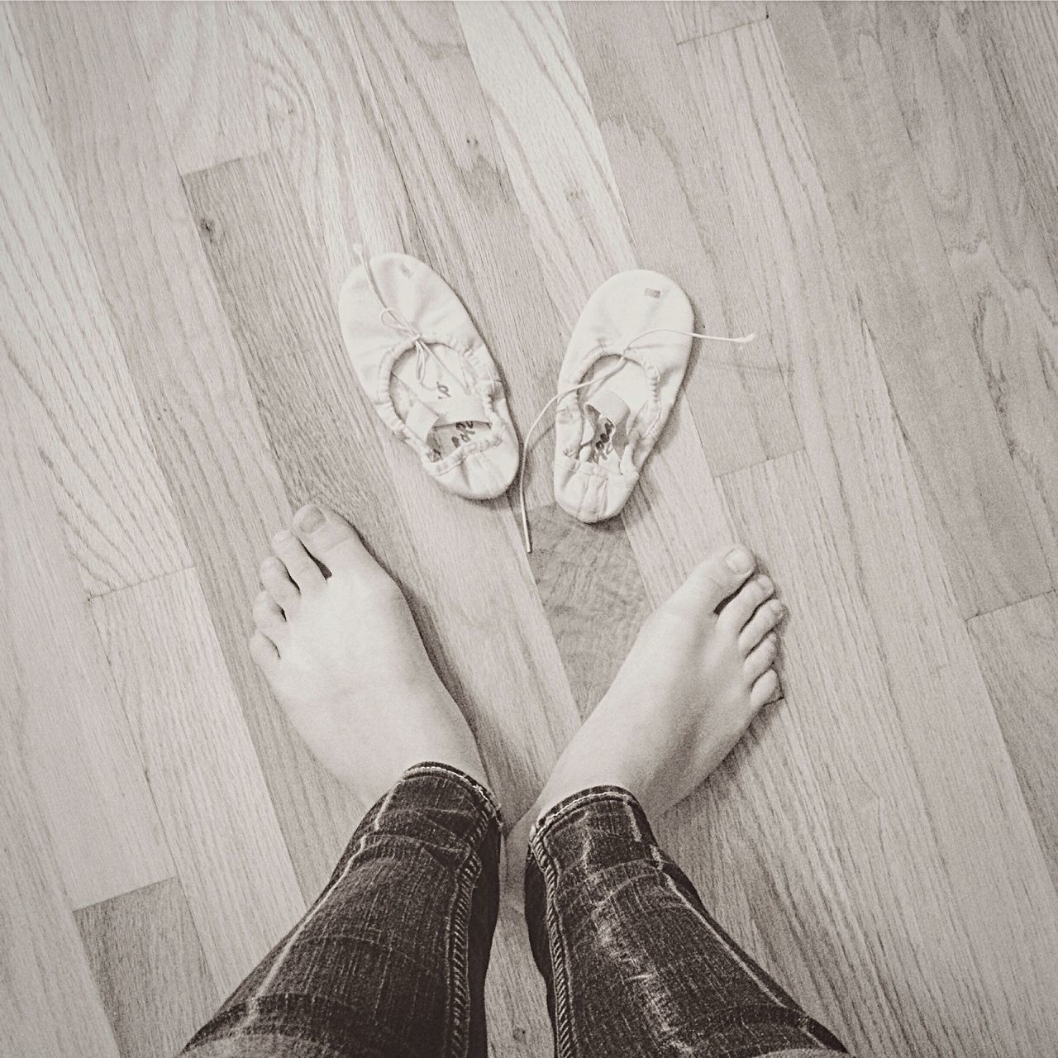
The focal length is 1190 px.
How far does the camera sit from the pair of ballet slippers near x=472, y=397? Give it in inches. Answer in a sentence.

In this image, the depth of the pair of ballet slippers near x=472, y=397 is roughly 28.2 in.

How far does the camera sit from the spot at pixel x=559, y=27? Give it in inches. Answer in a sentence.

In this image, the depth of the spot at pixel x=559, y=27 is roughly 28.9 in.

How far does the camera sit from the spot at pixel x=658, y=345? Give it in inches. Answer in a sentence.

In this image, the depth of the spot at pixel x=658, y=345 is roughly 28.6 in.

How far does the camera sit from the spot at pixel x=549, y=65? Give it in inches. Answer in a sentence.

In this image, the depth of the spot at pixel x=549, y=65 is roughly 28.9 in.

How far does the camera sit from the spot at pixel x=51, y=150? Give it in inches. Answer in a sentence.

In this image, the depth of the spot at pixel x=51, y=150 is roughly 28.6 in.

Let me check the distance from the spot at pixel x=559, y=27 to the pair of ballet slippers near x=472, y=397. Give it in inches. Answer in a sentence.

From the spot at pixel x=559, y=27 to the pair of ballet slippers near x=472, y=397 it is 9.3 in.

